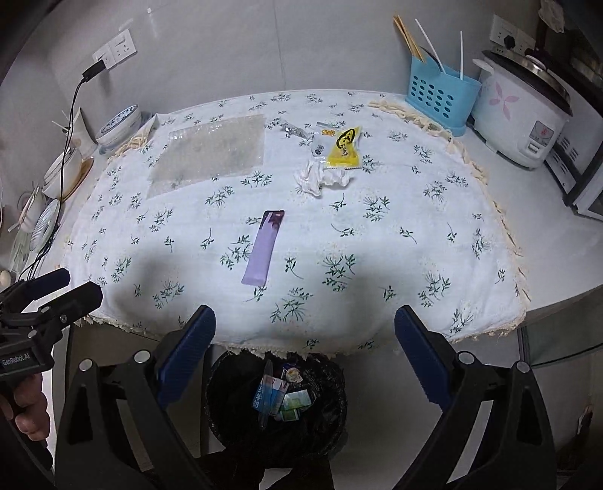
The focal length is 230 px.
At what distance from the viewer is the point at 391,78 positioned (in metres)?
0.439

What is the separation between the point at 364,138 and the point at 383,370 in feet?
3.001

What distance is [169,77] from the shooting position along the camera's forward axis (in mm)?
418

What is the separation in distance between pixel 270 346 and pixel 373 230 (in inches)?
7.02

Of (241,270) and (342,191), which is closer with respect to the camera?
(241,270)

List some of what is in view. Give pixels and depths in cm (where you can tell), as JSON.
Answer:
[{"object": "silver foil scrap", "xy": [292, 130], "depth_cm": 39.2}, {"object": "yellow snack packet", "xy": [345, 147], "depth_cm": 33.6}, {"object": "blue utensil basket", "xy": [441, 98], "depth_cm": 34.5}, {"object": "purple wrapper", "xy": [263, 247], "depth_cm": 27.2}, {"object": "crumpled white tissue", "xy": [320, 175], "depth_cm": 29.1}, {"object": "rice cooker", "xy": [524, 109]}]

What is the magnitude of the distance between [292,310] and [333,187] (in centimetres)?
17.5

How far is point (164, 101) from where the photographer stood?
480 millimetres

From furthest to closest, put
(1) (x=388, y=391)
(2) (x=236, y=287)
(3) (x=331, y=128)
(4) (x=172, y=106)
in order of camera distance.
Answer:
(1) (x=388, y=391) > (4) (x=172, y=106) > (3) (x=331, y=128) > (2) (x=236, y=287)

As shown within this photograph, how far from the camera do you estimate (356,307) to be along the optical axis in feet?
0.753

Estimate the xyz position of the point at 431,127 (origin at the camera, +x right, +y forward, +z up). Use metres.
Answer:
(0.249, 0.372, 0.237)

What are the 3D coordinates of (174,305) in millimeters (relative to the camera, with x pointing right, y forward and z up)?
(-158, 238, -71)

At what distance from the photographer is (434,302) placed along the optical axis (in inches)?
8.83

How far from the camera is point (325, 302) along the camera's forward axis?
23.5 centimetres

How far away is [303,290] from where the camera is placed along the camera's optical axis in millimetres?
244

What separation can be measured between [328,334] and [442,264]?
15.9 cm

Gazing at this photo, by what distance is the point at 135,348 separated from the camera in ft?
1.553

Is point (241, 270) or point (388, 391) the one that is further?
point (388, 391)
